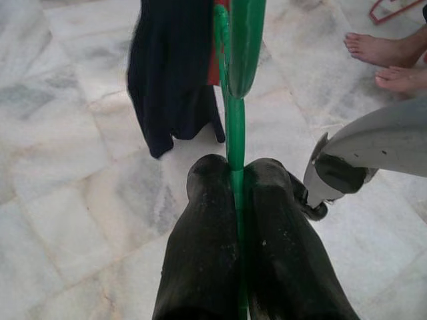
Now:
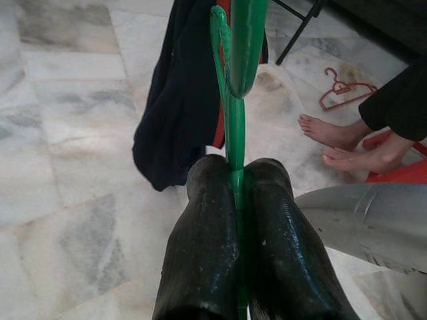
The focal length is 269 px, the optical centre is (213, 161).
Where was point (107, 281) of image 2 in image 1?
[164, 223]
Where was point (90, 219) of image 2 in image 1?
[139, 169]
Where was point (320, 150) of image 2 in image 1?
[371, 72]
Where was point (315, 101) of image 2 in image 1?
[364, 14]
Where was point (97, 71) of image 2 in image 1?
[120, 18]
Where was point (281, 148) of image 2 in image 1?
[325, 76]
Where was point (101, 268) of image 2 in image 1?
[157, 212]
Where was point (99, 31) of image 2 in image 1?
out of view
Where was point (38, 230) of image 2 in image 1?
[96, 183]
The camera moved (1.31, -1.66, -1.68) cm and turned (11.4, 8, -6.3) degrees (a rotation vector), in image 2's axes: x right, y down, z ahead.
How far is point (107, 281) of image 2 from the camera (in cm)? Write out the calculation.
Same point in image 1: (164, 223)
Lens distortion: small
Corrected for the turn = (164, 223) rotated by (-11.4, -8, 6.3) degrees = (108, 278)
Shift in y = 278 - 281 = -3 px, too small to triangulate
Estimated depth ≈ 68.6 cm
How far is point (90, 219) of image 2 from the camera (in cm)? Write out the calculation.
Same point in image 1: (139, 169)
Lens distortion: small
Corrected for the turn = (139, 169) rotated by (-11.4, -8, 6.3) degrees = (91, 214)
Shift in y = 214 - 219 = -5 px, too small to triangulate
Estimated depth ≈ 71.6 cm
